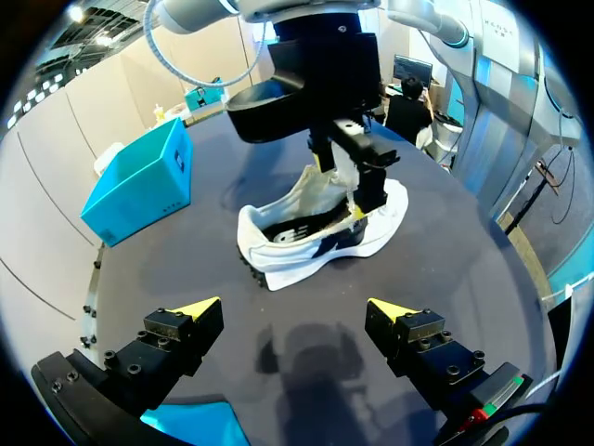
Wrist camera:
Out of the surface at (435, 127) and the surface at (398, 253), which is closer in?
Pretty sure it's the surface at (398, 253).
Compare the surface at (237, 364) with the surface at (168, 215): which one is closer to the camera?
Looks like the surface at (237, 364).
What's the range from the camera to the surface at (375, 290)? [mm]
The surface at (375, 290) sits about 257 mm away.
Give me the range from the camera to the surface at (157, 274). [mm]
Depth: 307 mm.
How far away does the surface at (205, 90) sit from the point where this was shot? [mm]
Roughly 1185 mm.
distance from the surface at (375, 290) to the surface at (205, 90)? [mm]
Just about 1735 mm.
